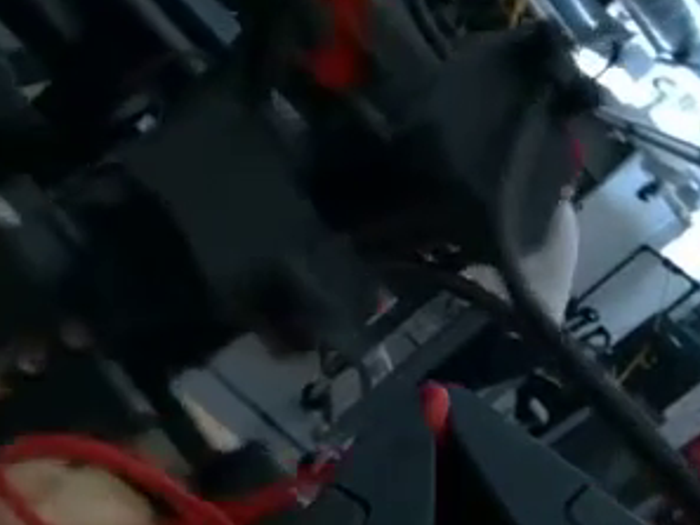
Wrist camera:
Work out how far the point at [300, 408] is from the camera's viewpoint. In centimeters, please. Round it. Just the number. 294
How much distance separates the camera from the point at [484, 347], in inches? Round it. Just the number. 105
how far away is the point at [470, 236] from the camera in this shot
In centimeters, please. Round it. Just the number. 22
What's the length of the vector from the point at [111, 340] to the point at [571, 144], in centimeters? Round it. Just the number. 15
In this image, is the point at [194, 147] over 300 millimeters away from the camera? No.
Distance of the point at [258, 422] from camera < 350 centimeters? Yes.
